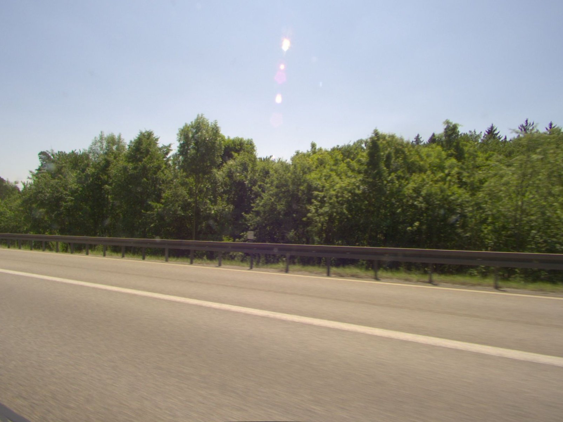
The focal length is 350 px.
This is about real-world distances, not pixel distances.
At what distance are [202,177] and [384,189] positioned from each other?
37.6 feet

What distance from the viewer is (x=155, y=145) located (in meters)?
24.6

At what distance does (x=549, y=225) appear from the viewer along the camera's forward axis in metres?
13.6

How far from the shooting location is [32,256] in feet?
44.7

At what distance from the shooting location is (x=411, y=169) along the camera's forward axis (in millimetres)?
17815

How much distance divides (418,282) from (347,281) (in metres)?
1.80

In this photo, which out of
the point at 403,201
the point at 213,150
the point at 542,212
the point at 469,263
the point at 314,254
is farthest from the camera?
the point at 213,150

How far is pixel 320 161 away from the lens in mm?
21698

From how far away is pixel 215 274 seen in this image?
9324 millimetres

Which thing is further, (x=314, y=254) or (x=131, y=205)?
(x=131, y=205)

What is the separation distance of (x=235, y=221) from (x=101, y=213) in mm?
13319

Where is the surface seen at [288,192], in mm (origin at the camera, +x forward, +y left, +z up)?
(17335, -326, 898)

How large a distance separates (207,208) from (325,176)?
7.42 metres

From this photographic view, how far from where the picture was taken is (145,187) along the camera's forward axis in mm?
23014

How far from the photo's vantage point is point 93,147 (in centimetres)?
2800

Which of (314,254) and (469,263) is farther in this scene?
(314,254)

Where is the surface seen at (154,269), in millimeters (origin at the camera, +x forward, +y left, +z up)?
(10163, 3815, -1698)

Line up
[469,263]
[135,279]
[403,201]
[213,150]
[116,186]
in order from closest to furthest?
[469,263] < [135,279] < [403,201] < [213,150] < [116,186]

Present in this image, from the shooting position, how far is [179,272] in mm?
9551

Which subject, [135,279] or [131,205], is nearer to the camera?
[135,279]

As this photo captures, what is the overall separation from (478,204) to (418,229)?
3818 mm

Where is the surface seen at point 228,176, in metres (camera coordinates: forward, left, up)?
(19.94, 3.07, 1.94)

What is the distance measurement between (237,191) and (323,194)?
20.2 ft
